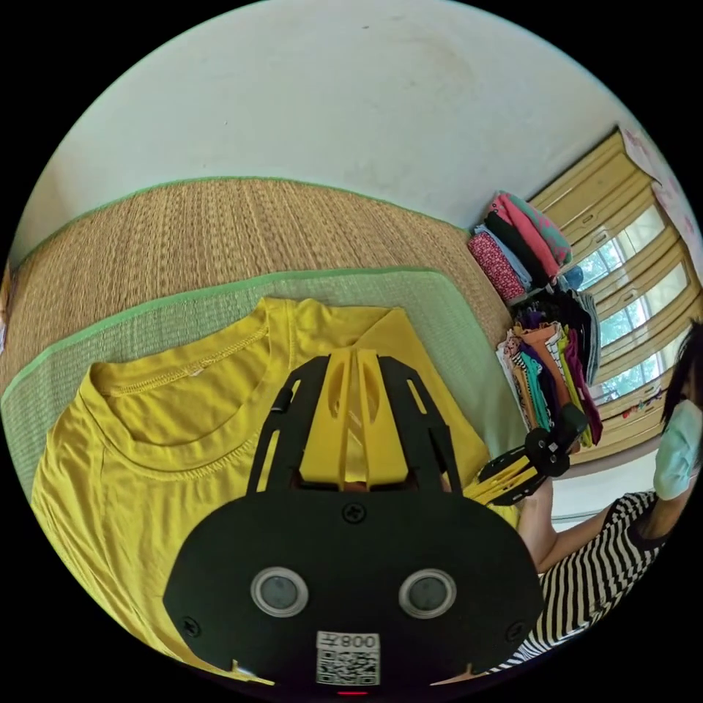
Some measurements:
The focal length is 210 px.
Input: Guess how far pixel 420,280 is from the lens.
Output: 36.2cm
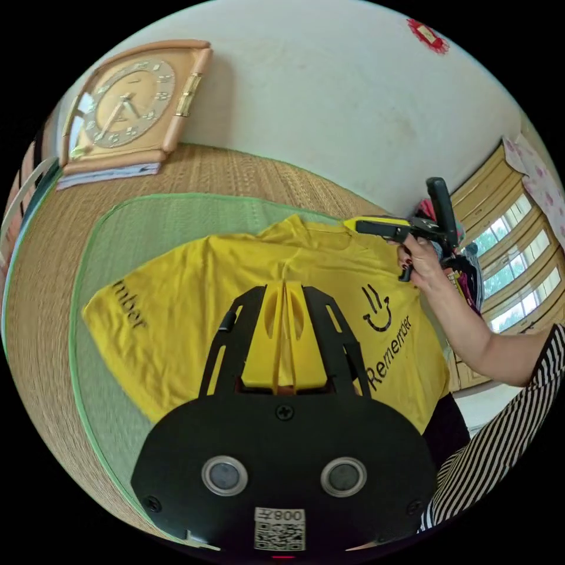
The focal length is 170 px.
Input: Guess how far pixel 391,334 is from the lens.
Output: 31.2cm
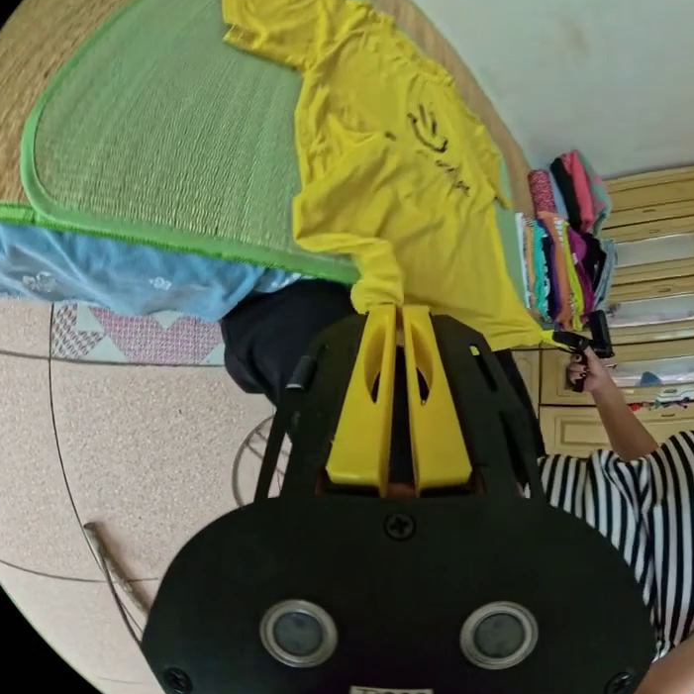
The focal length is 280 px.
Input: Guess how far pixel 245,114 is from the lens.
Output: 19.3cm
